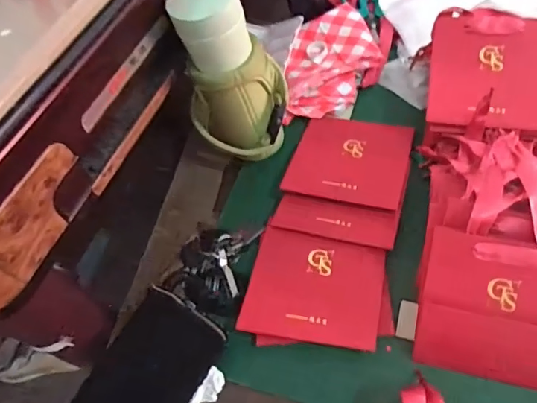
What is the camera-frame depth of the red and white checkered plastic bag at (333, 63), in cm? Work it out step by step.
Edges: (336, 7), (336, 114)
Physical span across the line of sight: about 15.5 cm
Span in the image = 114 - 7 = 107 px
Focal length: about 460 px
Distance = focal length * physical span / span in the image = 460 * 15.5 / 107 = 66.6 cm
